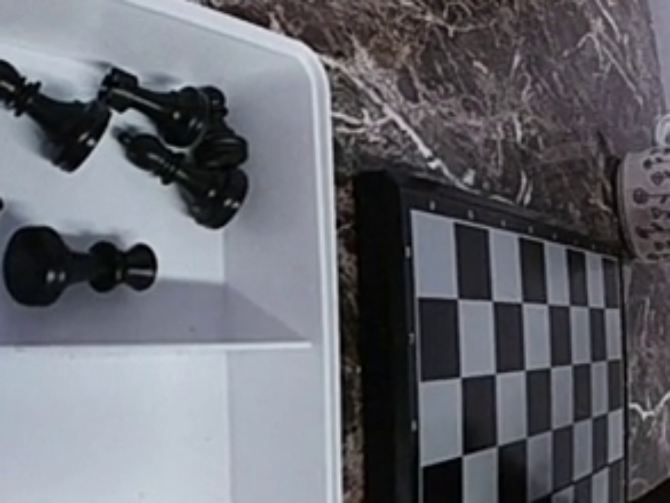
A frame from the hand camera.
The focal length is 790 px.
Prompt: Looking at this photo, what's the depth of the spot at 559,213 in cm?
Response: The depth is 46.3 centimetres.

Prompt: From where the camera stands, is the spot at 396,35 or the spot at 367,197 closer?
Response: the spot at 367,197

Prompt: distance from camera to the spot at 666,172 in cm?
Response: Depth: 53.5 centimetres.

Prompt: between the spot at 636,426 and the spot at 197,410 which is further from camera
Response: I think the spot at 636,426.

Prompt: For this image, determine the depth of the spot at 625,430. I need it in cm.
Response: Close to 48.4 centimetres.

Prompt: Give the 3D distance separating the spot at 367,197 and the spot at 559,213. I need it in cm.
Response: Somewhere around 21.2 centimetres.

Prompt: Length of the straight line joining the spot at 625,430 and the spot at 666,172 in cm?
Response: Just about 18.6 centimetres.

